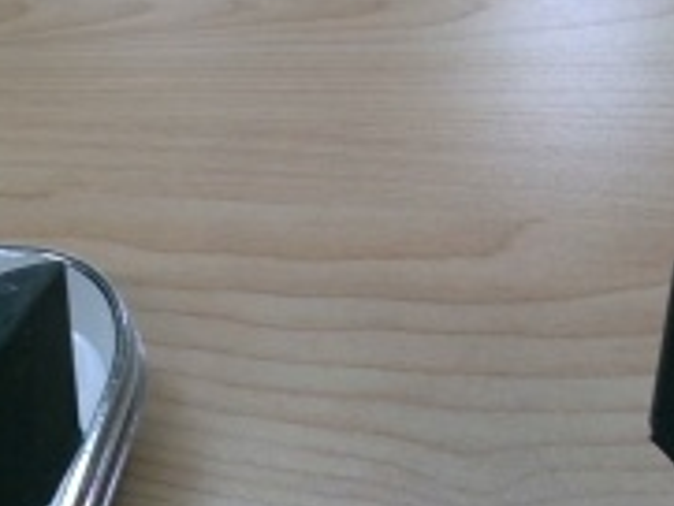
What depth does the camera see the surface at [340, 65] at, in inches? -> 10.1
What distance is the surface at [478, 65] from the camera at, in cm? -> 25.1
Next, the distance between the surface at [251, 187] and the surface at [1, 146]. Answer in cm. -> 8.5
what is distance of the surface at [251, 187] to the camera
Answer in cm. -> 22.6
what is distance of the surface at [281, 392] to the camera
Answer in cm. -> 18.4
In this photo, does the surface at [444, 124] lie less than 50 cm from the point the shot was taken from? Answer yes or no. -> yes
